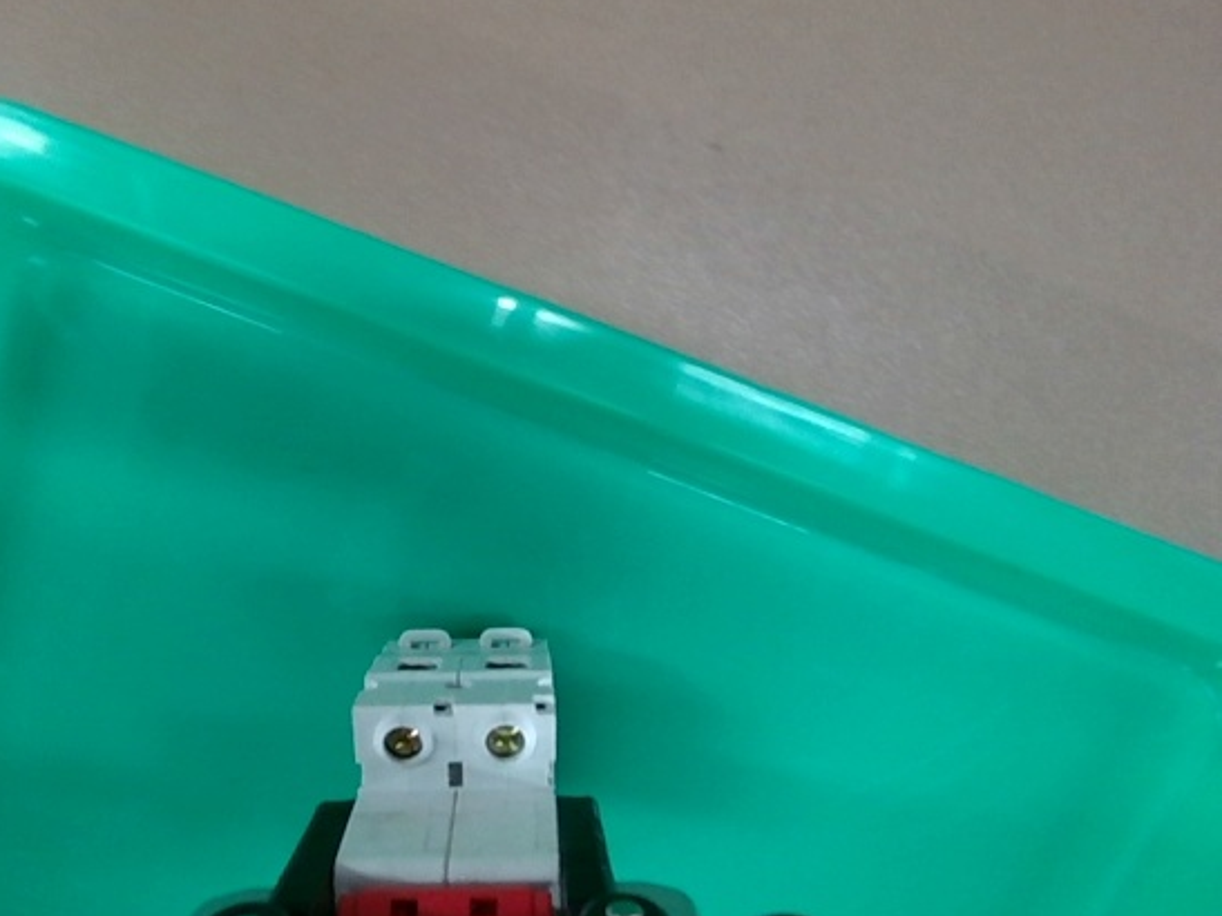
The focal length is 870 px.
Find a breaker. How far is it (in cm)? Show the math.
Pixel: (450, 863)
Endpoints: (340, 845), (557, 845)
Size in the image = 557 - 340 = 217 px
Physical size ~ 3.4 cm
Depth = focal length * physical size / size in the image = 870 * 3.4 / 217 = 13.6 cm
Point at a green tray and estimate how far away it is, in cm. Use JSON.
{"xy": [153, 439], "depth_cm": 19.1}
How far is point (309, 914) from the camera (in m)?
0.122
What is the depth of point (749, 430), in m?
0.160
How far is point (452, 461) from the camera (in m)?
0.189
